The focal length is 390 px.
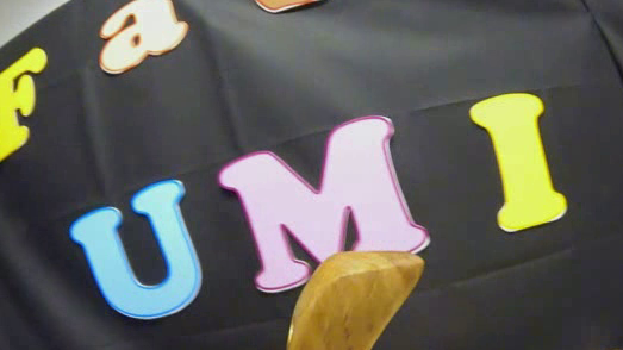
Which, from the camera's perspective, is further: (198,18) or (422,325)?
(198,18)

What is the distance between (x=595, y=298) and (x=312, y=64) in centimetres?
87.2

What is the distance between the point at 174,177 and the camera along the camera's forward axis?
807mm

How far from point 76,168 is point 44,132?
0.151 meters

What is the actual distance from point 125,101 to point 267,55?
35.4 cm

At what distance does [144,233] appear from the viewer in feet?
2.584

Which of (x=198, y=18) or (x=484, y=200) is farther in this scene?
(x=198, y=18)

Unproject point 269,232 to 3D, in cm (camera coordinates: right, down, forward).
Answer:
(-8.6, 13.3, 77.5)

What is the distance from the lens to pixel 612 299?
0.653 metres

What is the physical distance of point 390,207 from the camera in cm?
75.0

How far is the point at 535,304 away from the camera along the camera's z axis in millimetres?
685

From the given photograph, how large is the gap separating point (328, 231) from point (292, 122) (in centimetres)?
26.5

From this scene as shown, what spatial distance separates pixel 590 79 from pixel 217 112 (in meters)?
0.868

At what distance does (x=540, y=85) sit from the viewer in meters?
0.727

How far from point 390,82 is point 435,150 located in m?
0.185

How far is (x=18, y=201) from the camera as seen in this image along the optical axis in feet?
2.460

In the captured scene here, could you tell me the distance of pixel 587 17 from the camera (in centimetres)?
71.7

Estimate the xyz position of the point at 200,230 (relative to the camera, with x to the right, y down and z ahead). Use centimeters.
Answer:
(-23.7, 12.9, 78.8)

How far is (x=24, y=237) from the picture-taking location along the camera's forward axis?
742mm

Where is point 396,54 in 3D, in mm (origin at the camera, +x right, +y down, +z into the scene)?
(177, -300, 777)
